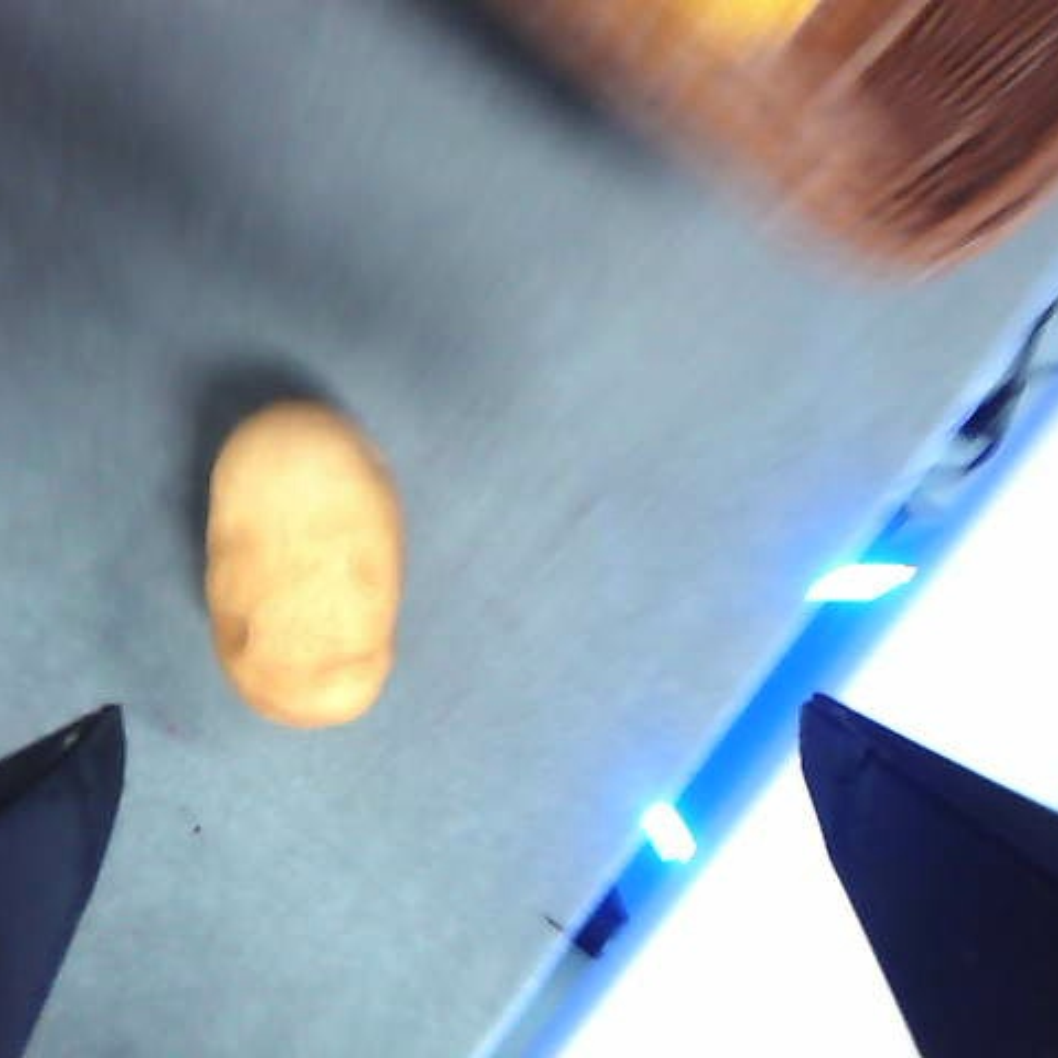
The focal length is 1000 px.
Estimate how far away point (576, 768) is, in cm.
35.3
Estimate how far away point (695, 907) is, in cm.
35.6
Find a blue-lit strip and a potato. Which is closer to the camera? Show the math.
Blue-lit strip: at (781, 706), depth ~ 35.8 cm
Potato: at (300, 563), depth ~ 29.1 cm
Depths: 29.1 < 35.8
Answer: potato
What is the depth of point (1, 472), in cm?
33.6
